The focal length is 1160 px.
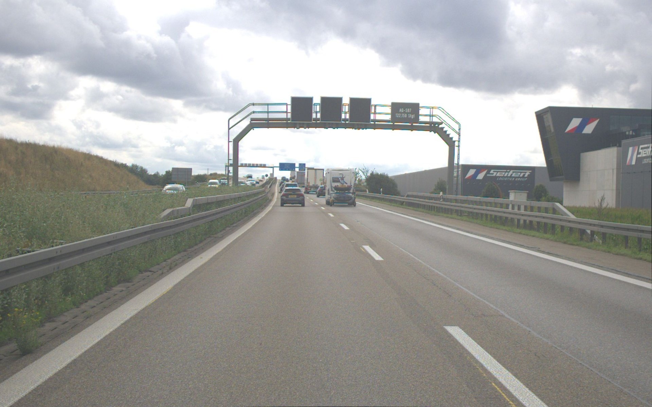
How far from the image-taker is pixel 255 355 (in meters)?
10.7

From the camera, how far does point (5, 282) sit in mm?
11251

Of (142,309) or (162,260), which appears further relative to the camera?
(162,260)

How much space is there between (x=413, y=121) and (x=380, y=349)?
205 feet

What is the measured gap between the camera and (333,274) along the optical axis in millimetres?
20383

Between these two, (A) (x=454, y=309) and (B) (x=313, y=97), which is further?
(B) (x=313, y=97)

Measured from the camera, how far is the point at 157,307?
1490cm

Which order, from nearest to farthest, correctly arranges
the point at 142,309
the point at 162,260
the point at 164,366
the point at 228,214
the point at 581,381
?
the point at 581,381 < the point at 164,366 < the point at 142,309 < the point at 162,260 < the point at 228,214

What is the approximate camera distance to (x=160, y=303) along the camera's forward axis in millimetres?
15323

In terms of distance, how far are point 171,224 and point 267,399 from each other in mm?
15007

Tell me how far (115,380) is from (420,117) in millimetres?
64826

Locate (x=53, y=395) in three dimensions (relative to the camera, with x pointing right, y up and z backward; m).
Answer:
(-2.00, -1.44, -8.62)

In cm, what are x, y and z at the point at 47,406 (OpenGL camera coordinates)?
(-197, -146, -827)

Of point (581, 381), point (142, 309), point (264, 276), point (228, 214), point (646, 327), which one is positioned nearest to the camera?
point (581, 381)

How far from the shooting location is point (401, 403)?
839 centimetres

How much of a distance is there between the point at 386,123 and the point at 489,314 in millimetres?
59542

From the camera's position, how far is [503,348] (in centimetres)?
1146

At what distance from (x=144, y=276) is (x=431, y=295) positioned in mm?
4829

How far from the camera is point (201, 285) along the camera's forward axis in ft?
59.8

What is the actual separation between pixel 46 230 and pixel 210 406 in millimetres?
7948

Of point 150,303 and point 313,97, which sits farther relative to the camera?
point 313,97

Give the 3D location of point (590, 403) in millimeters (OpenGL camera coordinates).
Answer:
(1942, -1480, -8471)

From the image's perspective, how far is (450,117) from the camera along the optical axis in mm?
72949
